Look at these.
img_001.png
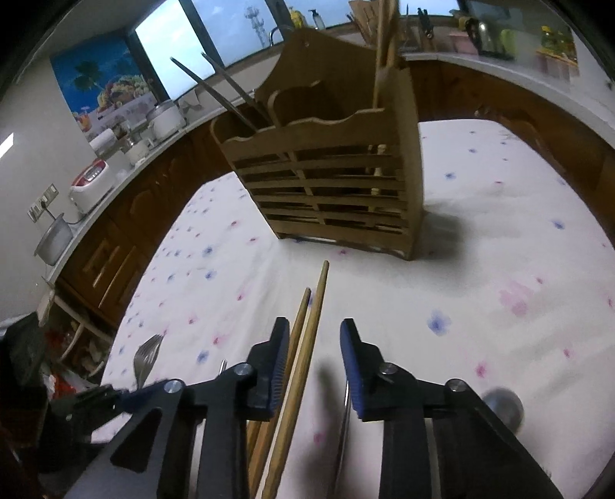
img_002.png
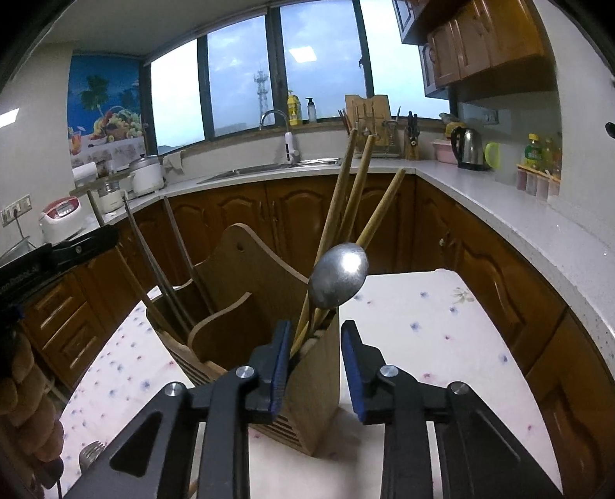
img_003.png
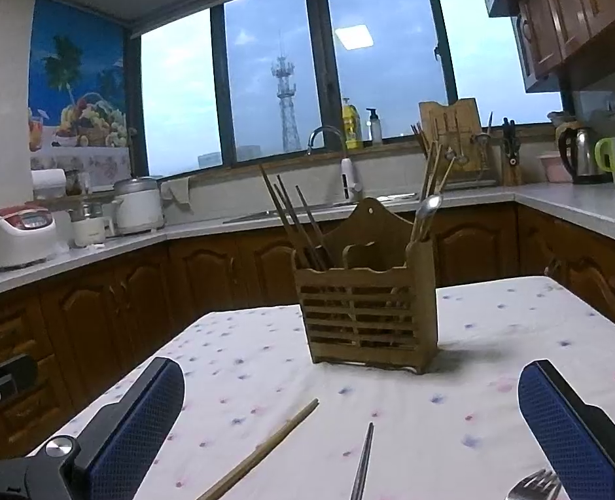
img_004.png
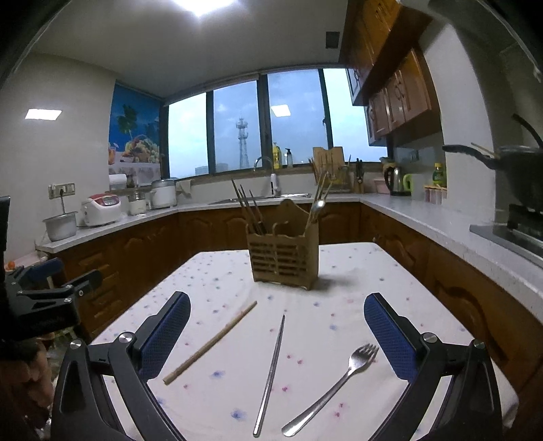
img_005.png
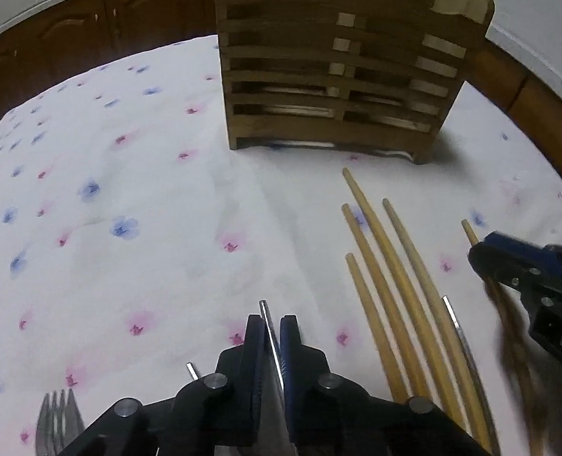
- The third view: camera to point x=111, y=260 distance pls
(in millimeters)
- 1355 millimeters
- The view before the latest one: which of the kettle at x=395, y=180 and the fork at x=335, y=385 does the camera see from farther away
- The kettle
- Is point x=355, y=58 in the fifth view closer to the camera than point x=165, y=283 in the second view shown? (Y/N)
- Y
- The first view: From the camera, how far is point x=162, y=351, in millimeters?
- 195 millimeters
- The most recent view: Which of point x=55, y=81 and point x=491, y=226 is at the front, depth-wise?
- Point x=491, y=226
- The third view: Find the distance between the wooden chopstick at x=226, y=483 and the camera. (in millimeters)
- 260 millimeters
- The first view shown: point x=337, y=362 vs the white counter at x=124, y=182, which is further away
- The white counter at x=124, y=182
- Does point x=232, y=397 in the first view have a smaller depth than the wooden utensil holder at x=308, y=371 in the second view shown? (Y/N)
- Y
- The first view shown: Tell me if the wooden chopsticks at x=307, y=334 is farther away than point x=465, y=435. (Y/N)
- Y
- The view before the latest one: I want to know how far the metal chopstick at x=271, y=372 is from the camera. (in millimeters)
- 214 millimeters
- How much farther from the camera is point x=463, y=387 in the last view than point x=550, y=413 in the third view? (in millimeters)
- 30 millimeters
